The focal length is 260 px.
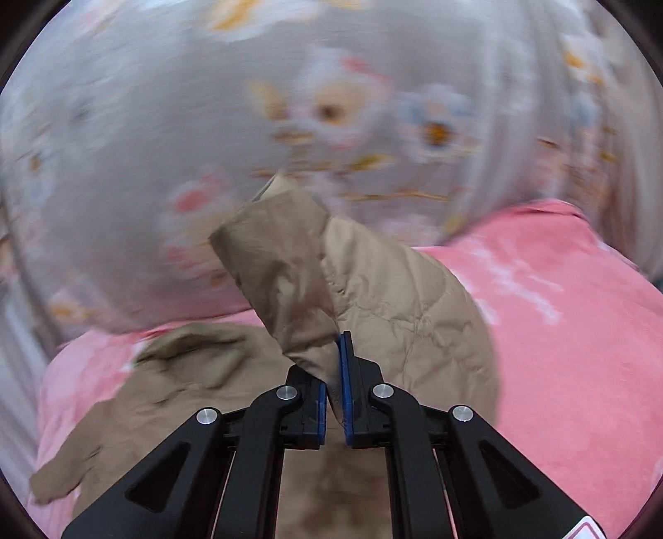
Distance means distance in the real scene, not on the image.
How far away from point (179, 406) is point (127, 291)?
1.060ft

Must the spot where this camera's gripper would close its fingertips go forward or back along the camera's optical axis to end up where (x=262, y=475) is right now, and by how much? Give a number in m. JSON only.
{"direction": "back", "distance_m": 0.084}

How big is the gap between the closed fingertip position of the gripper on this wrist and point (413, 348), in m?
0.048

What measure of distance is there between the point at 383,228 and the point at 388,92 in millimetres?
269

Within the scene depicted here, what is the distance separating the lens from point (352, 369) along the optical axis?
9.2 cm

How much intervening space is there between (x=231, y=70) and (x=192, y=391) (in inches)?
19.39

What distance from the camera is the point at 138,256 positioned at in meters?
0.392

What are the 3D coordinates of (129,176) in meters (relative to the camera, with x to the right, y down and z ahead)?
(-0.337, -0.170, 0.299)

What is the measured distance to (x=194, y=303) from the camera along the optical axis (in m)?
0.501

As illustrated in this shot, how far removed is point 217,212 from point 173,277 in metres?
0.179

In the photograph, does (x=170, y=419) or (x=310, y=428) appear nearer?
(x=310, y=428)

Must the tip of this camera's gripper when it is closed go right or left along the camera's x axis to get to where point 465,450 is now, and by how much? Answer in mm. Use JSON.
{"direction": "right", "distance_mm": 33}

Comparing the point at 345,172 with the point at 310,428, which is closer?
the point at 310,428

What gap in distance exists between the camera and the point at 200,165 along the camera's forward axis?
12.86 inches

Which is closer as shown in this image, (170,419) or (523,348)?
(523,348)

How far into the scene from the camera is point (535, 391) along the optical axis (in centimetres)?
20.7

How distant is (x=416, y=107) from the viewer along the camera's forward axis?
35.6cm

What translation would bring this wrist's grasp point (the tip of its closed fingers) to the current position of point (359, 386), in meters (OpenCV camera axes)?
(0.008, 0.001, -0.045)

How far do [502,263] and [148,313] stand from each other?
2.626 feet

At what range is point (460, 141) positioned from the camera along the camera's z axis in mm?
394

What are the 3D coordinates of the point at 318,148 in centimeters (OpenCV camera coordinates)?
(-2.4, -20.9, 37.6)

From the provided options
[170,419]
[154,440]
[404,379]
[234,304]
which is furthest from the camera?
[234,304]

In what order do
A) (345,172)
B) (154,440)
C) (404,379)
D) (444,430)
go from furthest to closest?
(345,172) → (154,440) → (404,379) → (444,430)

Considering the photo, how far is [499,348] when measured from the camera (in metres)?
0.277

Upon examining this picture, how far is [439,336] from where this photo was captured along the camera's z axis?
14.6 centimetres

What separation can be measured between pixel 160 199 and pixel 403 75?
1.484 feet

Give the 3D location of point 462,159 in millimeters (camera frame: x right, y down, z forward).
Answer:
(250, -231, 416)
